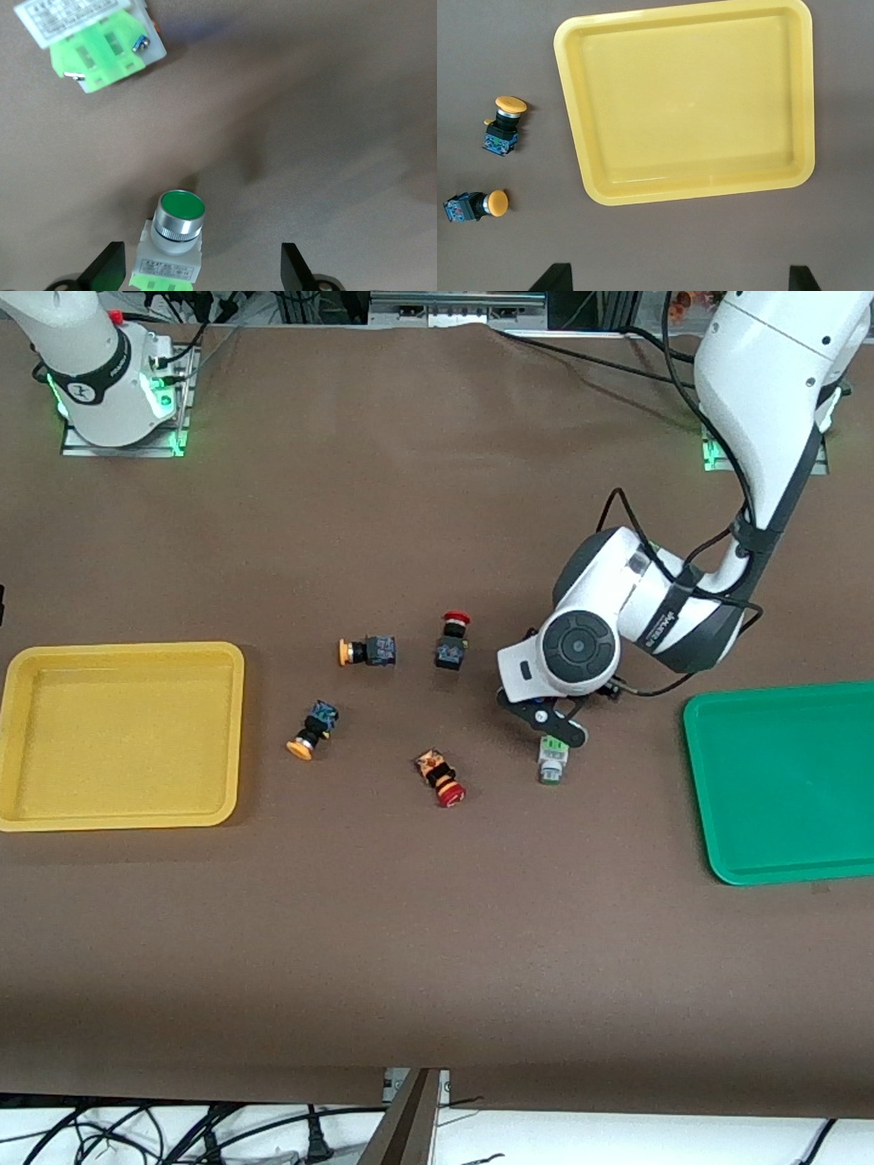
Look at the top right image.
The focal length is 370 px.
1. Would the yellow tray at [699, 101] make it through a 20 centimetres-wide passage?
(a) No
(b) Yes
(a)
2. Estimate depth: the yellow tray at [699, 101].
(a) 30 centimetres
(b) 52 centimetres
(b)
